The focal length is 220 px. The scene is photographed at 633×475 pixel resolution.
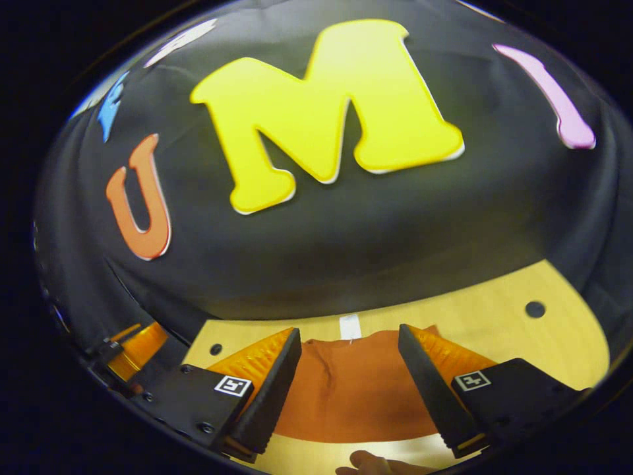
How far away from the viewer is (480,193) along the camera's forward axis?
28.3 cm

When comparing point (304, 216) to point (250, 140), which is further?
point (304, 216)

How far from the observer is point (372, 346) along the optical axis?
0.401m

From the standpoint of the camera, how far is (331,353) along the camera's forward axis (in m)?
0.424

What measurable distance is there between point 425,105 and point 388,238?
0.863ft

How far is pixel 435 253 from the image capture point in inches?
14.54

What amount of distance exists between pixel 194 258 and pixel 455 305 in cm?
66.3

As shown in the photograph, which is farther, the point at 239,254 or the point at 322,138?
the point at 239,254

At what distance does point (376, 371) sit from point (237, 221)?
42.9 cm

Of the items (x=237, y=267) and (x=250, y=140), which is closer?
(x=250, y=140)

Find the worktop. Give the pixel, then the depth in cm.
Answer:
[490,316], 34.3 cm

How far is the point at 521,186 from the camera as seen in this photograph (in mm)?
252

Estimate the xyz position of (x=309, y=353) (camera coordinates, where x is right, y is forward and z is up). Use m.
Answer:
(-0.027, 0.451, -0.322)

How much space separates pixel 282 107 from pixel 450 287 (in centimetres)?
55.2

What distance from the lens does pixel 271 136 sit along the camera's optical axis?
11.08 inches

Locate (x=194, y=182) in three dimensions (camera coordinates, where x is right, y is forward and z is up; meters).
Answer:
(-0.238, 0.346, 0.118)

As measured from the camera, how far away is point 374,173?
29.4 cm

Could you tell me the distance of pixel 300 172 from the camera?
309 millimetres
